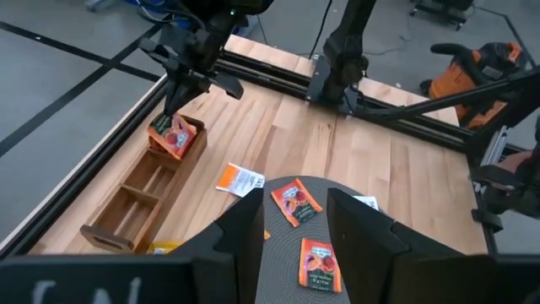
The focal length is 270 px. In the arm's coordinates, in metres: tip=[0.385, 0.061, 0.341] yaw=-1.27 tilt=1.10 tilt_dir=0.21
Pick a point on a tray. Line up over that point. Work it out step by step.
Tray: at (138, 194)
Where the gripper would land: below the picture
Error right in the picture: about -0.171 m
Error up in the picture: about 0.178 m
Picture right, in the arm's axes = (cos(yaw), sin(yaw)) = (cos(-1.27), sin(-1.27)) = (0.296, -0.955)
Picture up, in the arm's axes = (-sin(yaw), cos(yaw)) = (0.955, 0.296)
Move = error right * picture right + error up * picture up = -0.171 * (0.296, -0.955) + 0.178 * (0.955, 0.296) = (0.119, 0.216) m
New position = tip + move = (0.385, 0.061) + (0.119, 0.216) = (0.504, 0.277) m
Distance to move = sqrt(0.119^2 + 0.216^2) = 0.247 m
Lined up already (within 0.02 m)? 0.247 >= 0.02, so no
